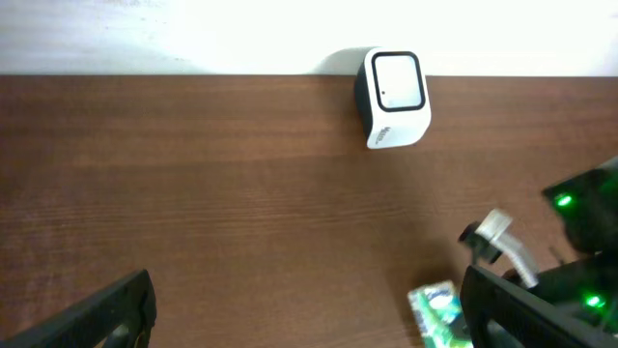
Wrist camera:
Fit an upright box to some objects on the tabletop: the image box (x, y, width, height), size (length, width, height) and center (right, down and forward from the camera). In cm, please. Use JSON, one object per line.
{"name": "white cube projector", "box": [354, 47, 77, 102], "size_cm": [12.0, 9.1, 8.7], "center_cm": [11.9, -10.6, 47.1]}

